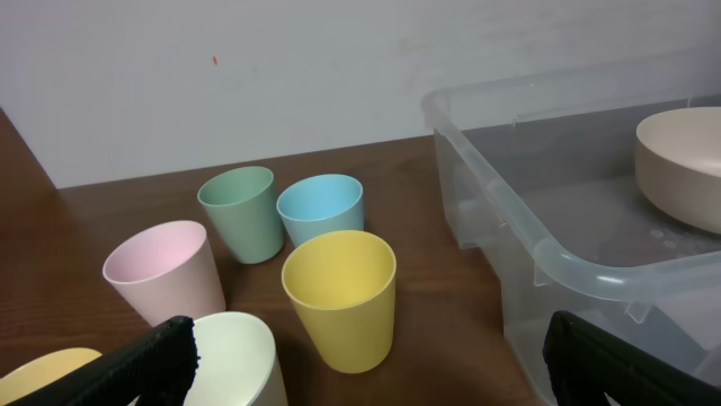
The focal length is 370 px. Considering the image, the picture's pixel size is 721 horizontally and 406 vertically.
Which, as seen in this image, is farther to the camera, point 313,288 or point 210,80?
point 210,80

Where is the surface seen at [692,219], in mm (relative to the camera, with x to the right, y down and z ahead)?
(288, 13, 317)

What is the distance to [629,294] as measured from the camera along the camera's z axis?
5.62 inches

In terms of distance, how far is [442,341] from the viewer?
27.9 cm

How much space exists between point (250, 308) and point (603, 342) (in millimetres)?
313

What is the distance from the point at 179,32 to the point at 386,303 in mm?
487

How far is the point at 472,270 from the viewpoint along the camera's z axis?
1.109 feet

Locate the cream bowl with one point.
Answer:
(682, 164)

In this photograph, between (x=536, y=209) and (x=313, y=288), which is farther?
(x=536, y=209)

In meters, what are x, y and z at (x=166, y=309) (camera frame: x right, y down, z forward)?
(-0.152, 0.081, 0.280)

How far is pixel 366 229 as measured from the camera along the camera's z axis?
412 mm

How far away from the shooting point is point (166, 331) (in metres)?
0.084

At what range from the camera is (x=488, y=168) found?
8.91 inches

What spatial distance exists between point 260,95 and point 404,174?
251 mm

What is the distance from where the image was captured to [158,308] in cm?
27.7

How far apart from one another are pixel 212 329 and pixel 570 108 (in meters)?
0.382

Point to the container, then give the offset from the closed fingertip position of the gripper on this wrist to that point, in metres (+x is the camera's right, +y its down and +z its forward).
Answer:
[586, 265], offset (0.093, -0.008, 0.054)

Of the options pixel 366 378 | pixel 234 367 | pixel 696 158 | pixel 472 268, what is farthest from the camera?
pixel 696 158

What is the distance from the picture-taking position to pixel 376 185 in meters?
0.492
